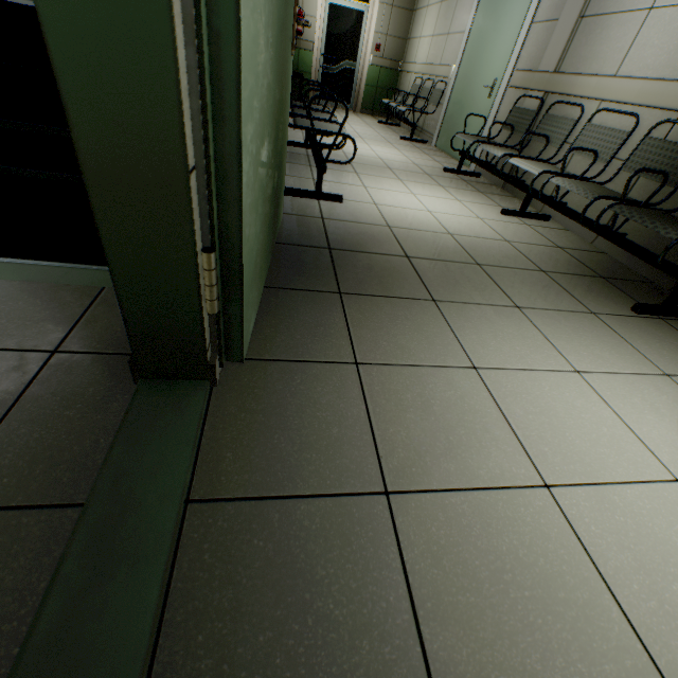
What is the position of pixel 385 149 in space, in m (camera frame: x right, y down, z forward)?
(0.70, -2.86, 5.13)

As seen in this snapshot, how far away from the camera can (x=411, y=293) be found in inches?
70.2

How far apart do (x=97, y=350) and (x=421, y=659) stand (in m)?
1.22

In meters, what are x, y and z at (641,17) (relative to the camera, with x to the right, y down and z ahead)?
(2.46, -2.62, 2.76)

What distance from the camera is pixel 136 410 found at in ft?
3.09

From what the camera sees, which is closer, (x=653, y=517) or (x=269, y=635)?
(x=269, y=635)

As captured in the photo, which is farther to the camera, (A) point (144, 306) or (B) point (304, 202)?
(B) point (304, 202)

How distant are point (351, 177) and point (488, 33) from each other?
139 inches

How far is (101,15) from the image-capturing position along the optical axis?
53 centimetres

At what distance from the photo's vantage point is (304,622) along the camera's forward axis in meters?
0.67

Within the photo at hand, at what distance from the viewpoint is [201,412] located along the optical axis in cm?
97

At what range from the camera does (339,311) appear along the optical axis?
1.54m

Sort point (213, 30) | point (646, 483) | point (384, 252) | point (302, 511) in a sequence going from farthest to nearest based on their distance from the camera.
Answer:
point (384, 252) > point (646, 483) > point (302, 511) > point (213, 30)

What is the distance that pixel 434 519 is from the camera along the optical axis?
2.87 ft

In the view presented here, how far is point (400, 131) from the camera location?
23.8 feet

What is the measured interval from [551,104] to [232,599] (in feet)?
15.8

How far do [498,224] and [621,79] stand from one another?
149 cm

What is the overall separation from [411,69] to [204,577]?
31.5ft

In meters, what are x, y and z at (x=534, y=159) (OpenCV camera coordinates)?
(1.92, -1.76, 3.33)

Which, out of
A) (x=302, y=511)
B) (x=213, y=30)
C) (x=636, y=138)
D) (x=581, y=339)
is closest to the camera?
(x=213, y=30)

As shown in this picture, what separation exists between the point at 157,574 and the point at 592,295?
260cm

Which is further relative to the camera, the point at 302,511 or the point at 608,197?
the point at 608,197

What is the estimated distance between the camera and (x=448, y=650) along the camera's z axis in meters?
0.67
